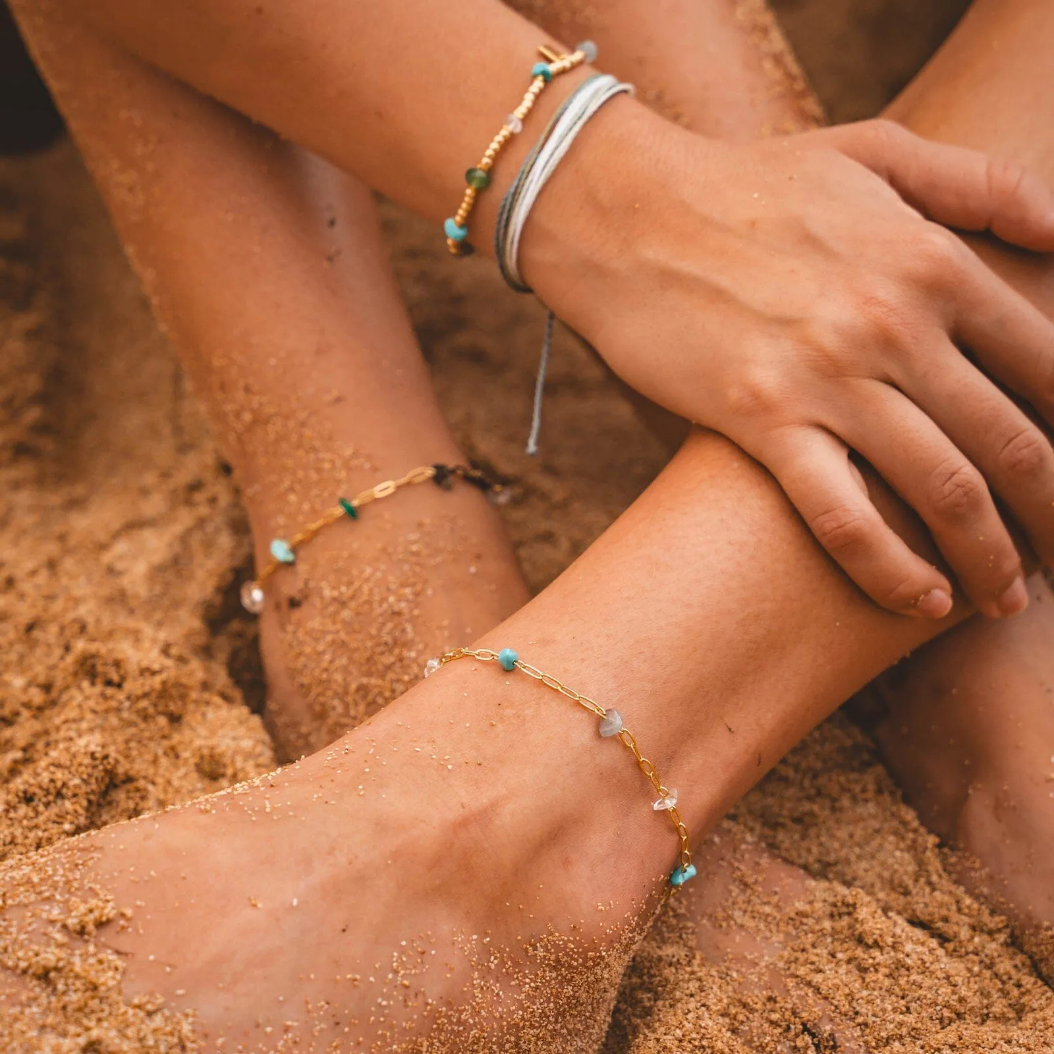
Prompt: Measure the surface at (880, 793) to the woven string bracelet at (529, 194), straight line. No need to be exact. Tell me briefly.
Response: From the surface at (880, 793) to the woven string bracelet at (529, 194) it is 20 centimetres.

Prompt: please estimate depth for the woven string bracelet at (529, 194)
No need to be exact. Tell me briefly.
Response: The camera sees the woven string bracelet at (529, 194) at a depth of 44 centimetres.

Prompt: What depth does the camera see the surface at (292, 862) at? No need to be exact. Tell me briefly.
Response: The surface at (292, 862) lies at roughly 36 centimetres from the camera.

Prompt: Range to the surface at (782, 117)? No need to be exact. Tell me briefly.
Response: The surface at (782, 117) sits 49 centimetres from the camera.

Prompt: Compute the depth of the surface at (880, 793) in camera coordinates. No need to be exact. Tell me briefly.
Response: The surface at (880, 793) has a depth from the camera of 47 centimetres.

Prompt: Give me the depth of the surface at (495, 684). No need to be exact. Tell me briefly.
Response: The camera is separated from the surface at (495, 684) by 40 centimetres.

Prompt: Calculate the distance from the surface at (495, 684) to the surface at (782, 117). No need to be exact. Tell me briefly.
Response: Taking depth into account, the surface at (495, 684) and the surface at (782, 117) are 21 centimetres apart.

